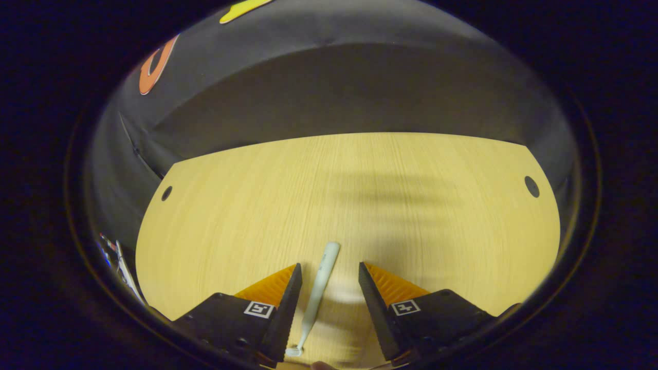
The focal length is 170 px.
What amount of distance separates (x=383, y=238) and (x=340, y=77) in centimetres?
23.9

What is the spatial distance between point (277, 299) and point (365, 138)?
0.28 m

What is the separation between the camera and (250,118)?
0.25m

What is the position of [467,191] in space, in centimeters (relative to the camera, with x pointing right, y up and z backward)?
(19.5, -0.4, -17.4)

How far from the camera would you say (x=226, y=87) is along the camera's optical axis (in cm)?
17.8

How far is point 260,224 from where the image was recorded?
7.98 inches

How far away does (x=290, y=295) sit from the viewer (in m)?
0.09

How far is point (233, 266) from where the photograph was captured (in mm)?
171

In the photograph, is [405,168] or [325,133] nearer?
[405,168]

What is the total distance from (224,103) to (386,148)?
294 millimetres

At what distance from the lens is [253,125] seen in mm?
266

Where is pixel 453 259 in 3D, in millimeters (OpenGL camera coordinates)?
(137, -88, -129)

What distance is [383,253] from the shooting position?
0.510ft

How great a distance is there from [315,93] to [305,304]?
1.011ft

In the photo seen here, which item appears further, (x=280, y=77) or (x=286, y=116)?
(x=286, y=116)

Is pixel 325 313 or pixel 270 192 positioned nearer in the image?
pixel 325 313

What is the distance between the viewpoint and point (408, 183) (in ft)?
0.66
